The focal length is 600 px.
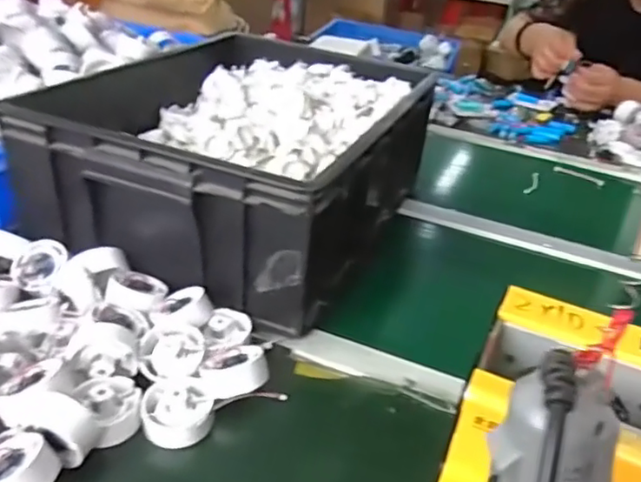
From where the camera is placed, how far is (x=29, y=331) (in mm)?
534

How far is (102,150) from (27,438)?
26.2 cm

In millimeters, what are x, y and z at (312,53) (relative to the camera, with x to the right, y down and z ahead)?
(-13, -300, 962)

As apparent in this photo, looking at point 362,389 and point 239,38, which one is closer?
point 362,389

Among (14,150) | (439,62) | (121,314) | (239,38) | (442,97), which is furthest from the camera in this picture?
(439,62)

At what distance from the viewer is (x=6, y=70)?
29.60 inches

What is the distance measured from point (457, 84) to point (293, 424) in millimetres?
1104

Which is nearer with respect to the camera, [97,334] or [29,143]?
[97,334]

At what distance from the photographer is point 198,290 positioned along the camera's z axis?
58.4 centimetres

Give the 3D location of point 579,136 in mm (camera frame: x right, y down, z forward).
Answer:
(520, -210, 1183)

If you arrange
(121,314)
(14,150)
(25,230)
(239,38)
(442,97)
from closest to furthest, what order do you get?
(121,314), (14,150), (25,230), (239,38), (442,97)

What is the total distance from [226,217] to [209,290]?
0.08 m

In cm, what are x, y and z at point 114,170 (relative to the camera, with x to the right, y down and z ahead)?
(-19.4, -6.6, 57.2)

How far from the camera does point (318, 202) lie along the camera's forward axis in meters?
0.51

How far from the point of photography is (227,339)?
0.56m

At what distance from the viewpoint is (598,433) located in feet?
0.64

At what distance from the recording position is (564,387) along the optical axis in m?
0.17

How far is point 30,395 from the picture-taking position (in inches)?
18.15

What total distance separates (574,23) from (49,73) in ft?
4.22

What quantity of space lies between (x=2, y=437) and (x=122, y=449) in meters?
0.08

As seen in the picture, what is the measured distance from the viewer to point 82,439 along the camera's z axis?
431 mm

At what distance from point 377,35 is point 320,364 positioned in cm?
197.7

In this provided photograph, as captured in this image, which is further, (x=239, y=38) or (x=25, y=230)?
(x=239, y=38)
